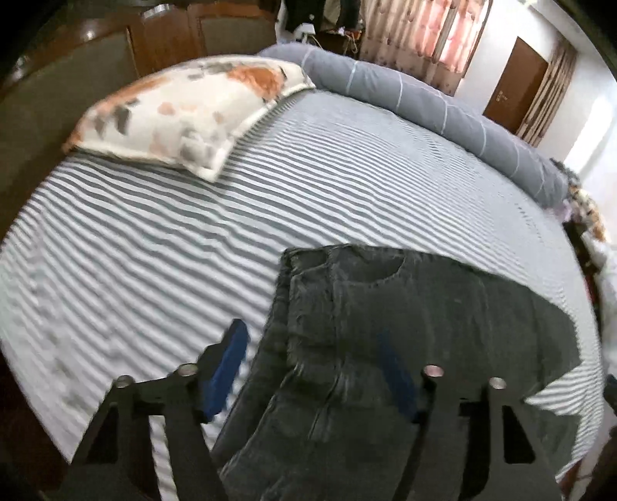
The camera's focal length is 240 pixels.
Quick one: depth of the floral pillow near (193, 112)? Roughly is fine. 26 centimeters
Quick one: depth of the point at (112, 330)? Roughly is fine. 17 centimeters
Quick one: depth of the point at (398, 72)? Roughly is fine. 69 centimeters
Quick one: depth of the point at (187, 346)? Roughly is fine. 19 centimeters
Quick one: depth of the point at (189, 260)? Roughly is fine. 24 centimeters
